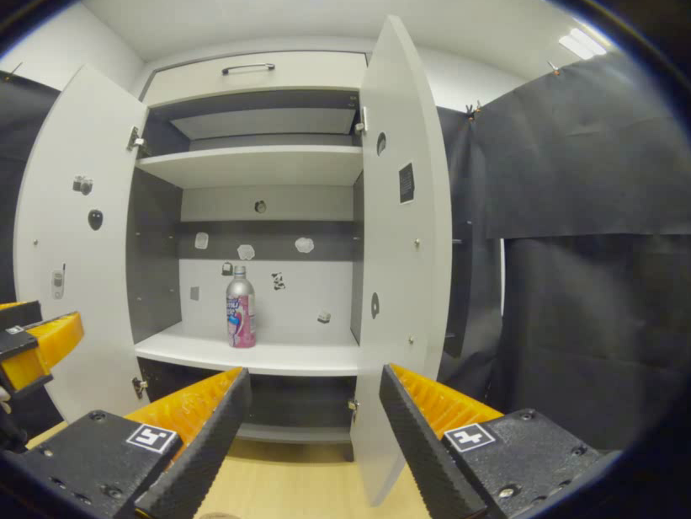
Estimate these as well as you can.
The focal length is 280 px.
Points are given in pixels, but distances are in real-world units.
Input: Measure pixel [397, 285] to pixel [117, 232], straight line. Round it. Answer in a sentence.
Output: They're about 0.49 m apart.
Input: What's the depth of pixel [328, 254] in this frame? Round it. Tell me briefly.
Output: Roughly 0.71 m from the viewpoint.
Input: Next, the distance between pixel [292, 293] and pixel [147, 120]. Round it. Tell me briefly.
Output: Around 0.62 m, point to point.
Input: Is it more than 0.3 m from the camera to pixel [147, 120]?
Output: Yes.
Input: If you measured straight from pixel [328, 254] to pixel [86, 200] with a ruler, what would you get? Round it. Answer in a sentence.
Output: I'd say 0.58 m.
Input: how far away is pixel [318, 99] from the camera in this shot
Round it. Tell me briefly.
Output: Around 0.51 m.
